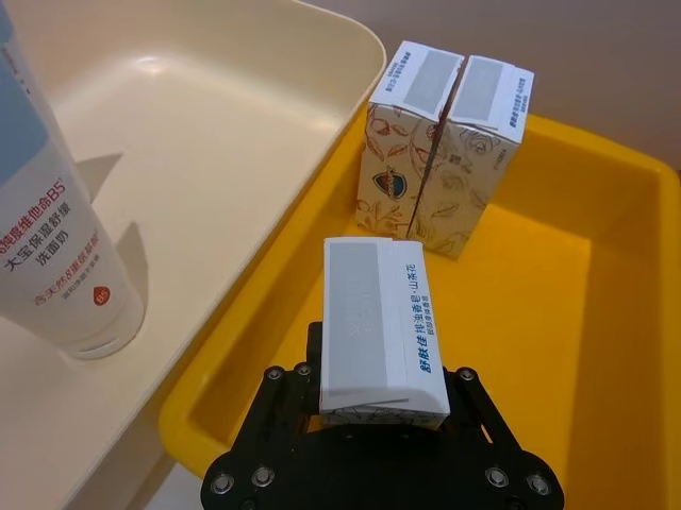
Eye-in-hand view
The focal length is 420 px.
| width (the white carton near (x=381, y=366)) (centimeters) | 4 |
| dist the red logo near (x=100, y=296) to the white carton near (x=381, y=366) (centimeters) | 14 |
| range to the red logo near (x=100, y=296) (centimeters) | 19 |
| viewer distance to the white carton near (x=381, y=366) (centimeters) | 12 |
